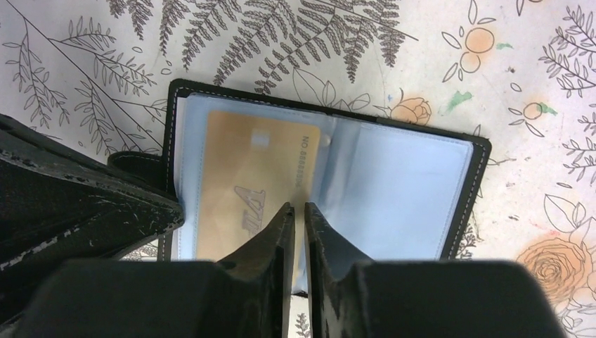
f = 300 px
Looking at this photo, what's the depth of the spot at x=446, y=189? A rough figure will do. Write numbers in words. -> fifteen centimetres
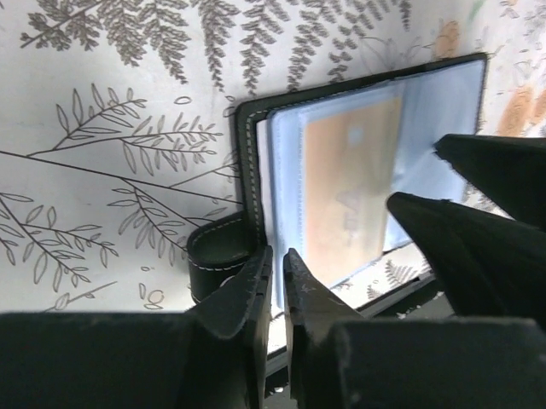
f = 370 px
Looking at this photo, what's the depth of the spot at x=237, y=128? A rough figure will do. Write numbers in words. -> twelve centimetres
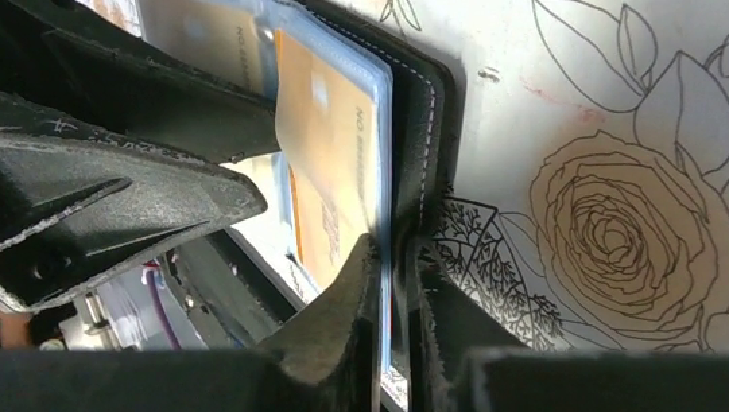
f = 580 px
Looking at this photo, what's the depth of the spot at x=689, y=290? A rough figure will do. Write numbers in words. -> nine centimetres
